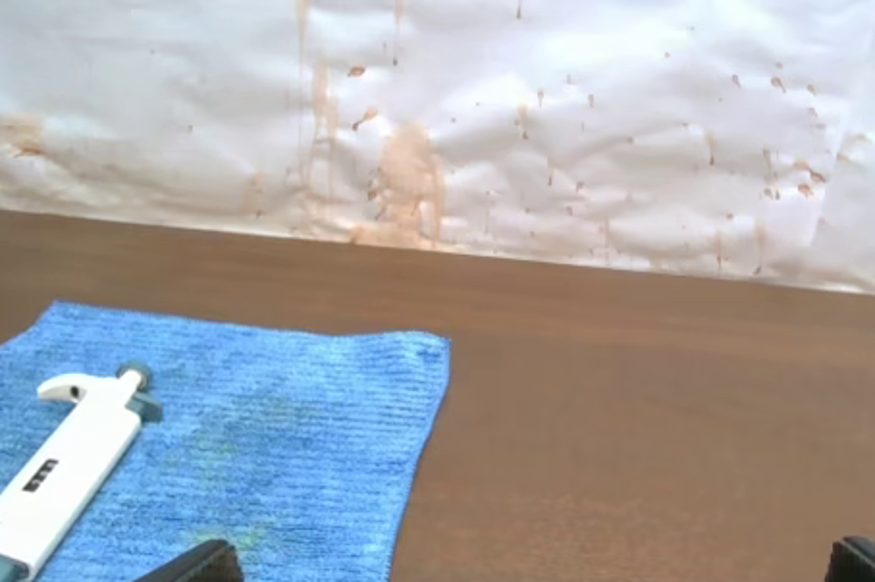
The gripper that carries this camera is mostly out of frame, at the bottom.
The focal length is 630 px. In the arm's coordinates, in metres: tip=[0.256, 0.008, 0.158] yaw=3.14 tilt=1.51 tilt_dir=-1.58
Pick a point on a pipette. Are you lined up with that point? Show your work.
Pipette: pixel (47, 478)
Spot straight below the gripper: below the picture
Offset right in the picture: about -0.218 m
Offset up in the picture: about 0.141 m
Picture right, in the arm's axes = (cos(yaw), sin(yaw)) = (cos(3.14), sin(3.14)) = (-1.000, 0.002)
Picture up, in the arm's axes = (-sin(yaw), cos(yaw)) = (-0.002, -1.000)
Move = offset right * picture right + offset up * picture up = -0.218 * (-1.000, 0.002) + 0.141 * (-0.002, -1.000) = (0.218, -0.141) m
New position = tip + move = (0.256, 0.008) + (0.218, -0.141) = (0.474, -0.133) m
Distance to move = sqrt(0.218^2 + (-0.141)^2) = 0.260 m
Lined up (within 0.02 m)? 0.260 >= 0.02, so no
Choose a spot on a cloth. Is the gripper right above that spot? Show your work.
Cloth: pixel (282, 463)
Spot straight below the gripper: below the picture
Offset right in the picture: about -0.128 m
Offset up in the picture: about 0.191 m
Picture right, in the arm's axes = (cos(yaw), sin(yaw)) = (cos(3.14), sin(3.14)) = (-1.000, 0.002)
Picture up, in the arm's axes = (-sin(yaw), cos(yaw)) = (-0.002, -1.000)
Move = offset right * picture right + offset up * picture up = -0.128 * (-1.000, 0.002) + 0.191 * (-0.002, -1.000) = (0.128, -0.191) m
New position = tip + move = (0.256, 0.008) + (0.128, -0.191) = (0.384, -0.183) m
Distance to move = sqrt(0.128^2 + (-0.191)^2) = 0.230 m
Lined up (within 0.02 m)? 0.230 >= 0.02, so no
